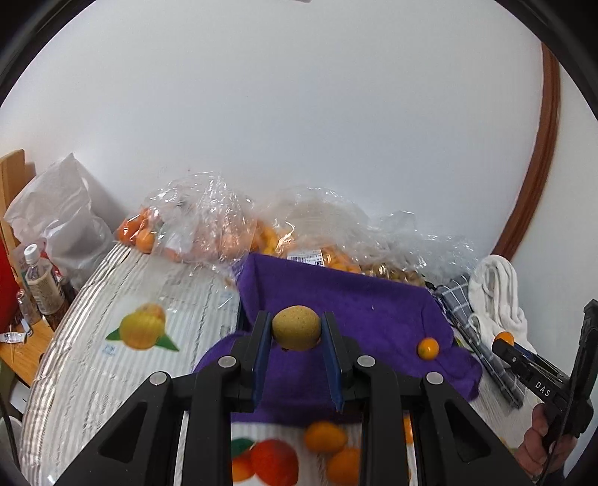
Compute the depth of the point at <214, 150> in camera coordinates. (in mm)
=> The depth is 356 mm.
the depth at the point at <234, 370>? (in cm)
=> That's 7.2 cm.
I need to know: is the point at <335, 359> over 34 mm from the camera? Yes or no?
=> yes
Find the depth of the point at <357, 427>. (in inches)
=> The depth is 7.3 in.
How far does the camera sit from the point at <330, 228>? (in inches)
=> Approximately 15.2 in.
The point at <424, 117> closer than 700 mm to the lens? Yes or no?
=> yes
